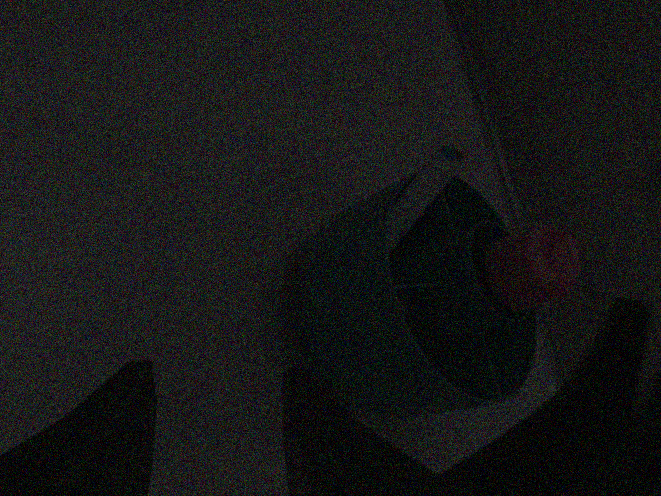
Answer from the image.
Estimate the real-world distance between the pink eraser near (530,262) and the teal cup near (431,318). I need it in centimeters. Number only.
6.9
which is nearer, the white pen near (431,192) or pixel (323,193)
white pen near (431,192)
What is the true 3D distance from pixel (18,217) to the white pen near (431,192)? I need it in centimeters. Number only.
23.9
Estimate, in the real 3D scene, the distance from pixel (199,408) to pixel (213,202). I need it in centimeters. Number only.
13.3
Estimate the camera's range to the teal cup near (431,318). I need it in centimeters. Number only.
43.0
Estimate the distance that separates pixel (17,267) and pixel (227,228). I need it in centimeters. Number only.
14.4
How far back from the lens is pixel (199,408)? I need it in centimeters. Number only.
38.7
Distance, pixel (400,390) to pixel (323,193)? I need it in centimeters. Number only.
17.2
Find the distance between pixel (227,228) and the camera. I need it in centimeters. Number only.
44.8
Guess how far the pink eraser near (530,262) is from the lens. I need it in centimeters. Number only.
39.2
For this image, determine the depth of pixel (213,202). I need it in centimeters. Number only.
44.7
